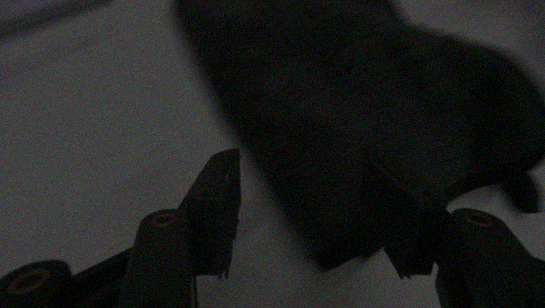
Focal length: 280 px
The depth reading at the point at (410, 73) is 16 centimeters.
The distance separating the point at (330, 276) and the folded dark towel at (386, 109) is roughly 9 centimeters.
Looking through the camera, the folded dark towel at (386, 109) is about 15 centimeters away.
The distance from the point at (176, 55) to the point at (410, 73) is 14 centimeters.
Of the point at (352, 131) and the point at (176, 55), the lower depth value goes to the point at (352, 131).
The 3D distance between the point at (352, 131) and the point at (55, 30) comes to 19 centimeters.
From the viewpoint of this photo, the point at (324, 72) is 15 centimeters away.
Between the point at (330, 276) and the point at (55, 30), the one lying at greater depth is the point at (55, 30).
